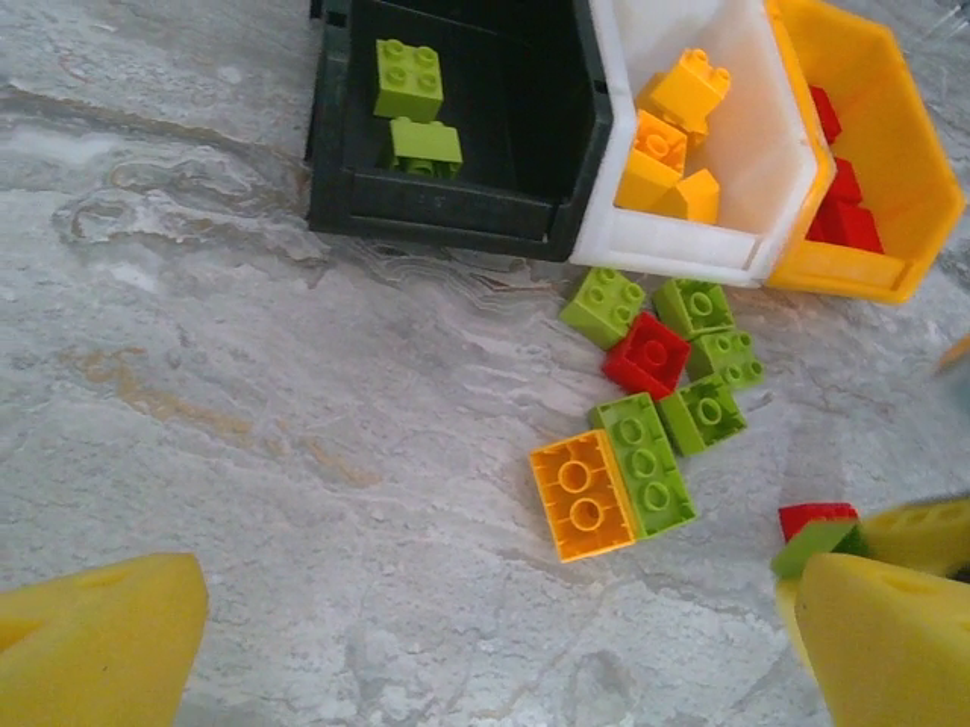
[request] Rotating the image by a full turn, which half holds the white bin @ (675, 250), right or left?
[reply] right
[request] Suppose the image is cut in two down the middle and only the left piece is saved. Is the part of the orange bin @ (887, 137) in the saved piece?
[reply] no
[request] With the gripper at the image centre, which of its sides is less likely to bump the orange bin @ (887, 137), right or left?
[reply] left
